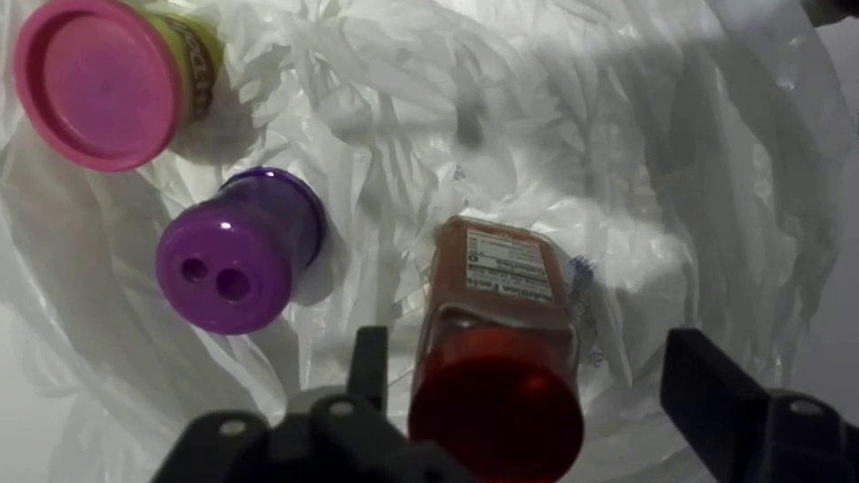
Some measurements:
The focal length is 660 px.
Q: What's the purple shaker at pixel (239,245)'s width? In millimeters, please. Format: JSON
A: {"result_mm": 41}
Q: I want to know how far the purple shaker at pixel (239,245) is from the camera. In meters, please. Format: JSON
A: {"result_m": 0.203}
